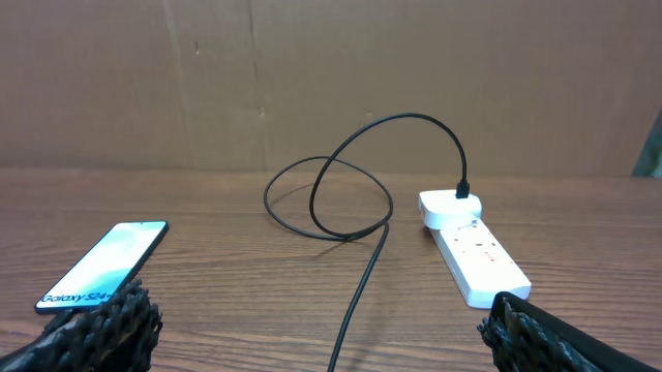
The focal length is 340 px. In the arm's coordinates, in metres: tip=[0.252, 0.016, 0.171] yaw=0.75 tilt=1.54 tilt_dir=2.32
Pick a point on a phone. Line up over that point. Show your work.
Phone: at (111, 262)
Going straight down, the gripper lands: below the picture
Gap right in the picture ≈ -0.260 m
Gap up in the picture ≈ 0.238 m
Picture right, in the arm's axes = (cos(yaw), sin(yaw)) = (cos(0.75), sin(0.75)) = (0.732, 0.682)
Picture up, in the arm's axes = (-sin(yaw), cos(yaw)) = (-0.682, 0.732)
Move = gap right × picture right + gap up × picture up = -0.260 × (0.732, 0.682) + 0.238 × (-0.682, 0.732) = (-0.353, -0.003) m
New position = tip + move = (0.252, 0.016) + (-0.353, -0.003) = (-0.101, 0.013) m
Distance to move = √((-0.353)² + (-0.003)²) = 0.353 m
Lined up before moving (within 0.02 m)? 0.353 ≥ 0.02, so no
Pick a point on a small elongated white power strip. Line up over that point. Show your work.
Small elongated white power strip: at (486, 272)
Going straight down, the gripper lands: below the picture
Gap right in the picture ≈ 0.156 m
Gap up in the picture ≈ 0.195 m
Picture right, in the arm's axes = (cos(yaw), sin(yaw)) = (cos(0.75), sin(0.75)) = (0.732, 0.682)
Picture up, in the arm's axes = (-sin(yaw), cos(yaw)) = (-0.682, 0.732)
Move = gap right × picture right + gap up × picture up = 0.156 × (0.732, 0.682) + 0.195 × (-0.682, 0.732) = (-0.019, 0.249) m
New position = tip + move = (0.252, 0.016) + (-0.019, 0.249) = (0.233, 0.265) m
Distance to move = √((-0.019)² + 0.249²) = 0.250 m
Lined up before moving (within 0.02 m)? 0.250 ≥ 0.02, so no
